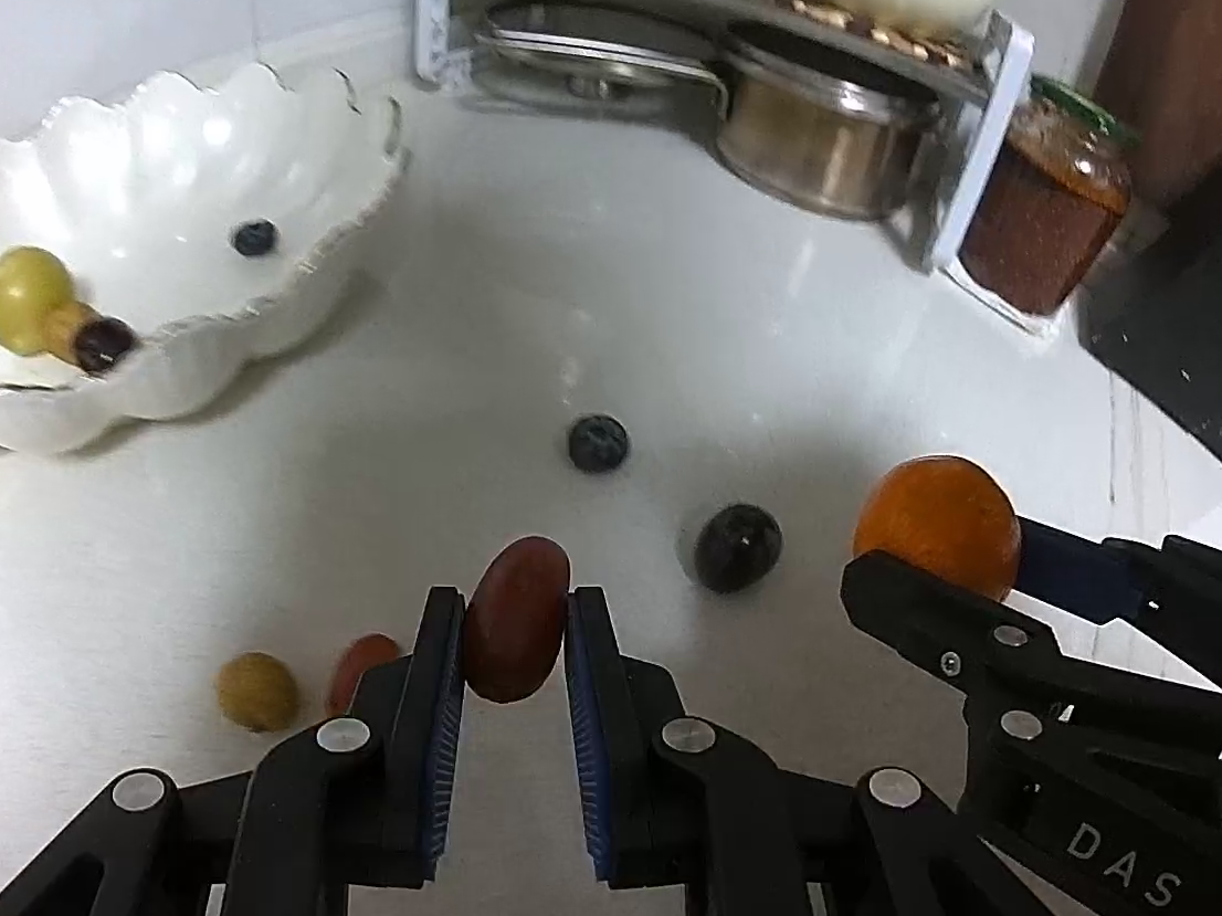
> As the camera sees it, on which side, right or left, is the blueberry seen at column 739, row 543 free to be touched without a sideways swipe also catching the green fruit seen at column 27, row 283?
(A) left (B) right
B
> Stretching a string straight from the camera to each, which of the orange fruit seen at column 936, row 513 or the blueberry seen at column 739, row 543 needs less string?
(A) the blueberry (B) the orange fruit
B
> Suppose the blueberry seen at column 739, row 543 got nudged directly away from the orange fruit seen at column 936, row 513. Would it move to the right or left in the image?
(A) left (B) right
A
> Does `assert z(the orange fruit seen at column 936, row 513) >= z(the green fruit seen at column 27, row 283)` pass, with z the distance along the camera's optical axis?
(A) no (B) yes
A
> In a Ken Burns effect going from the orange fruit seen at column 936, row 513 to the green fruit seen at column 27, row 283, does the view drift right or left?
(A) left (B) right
A
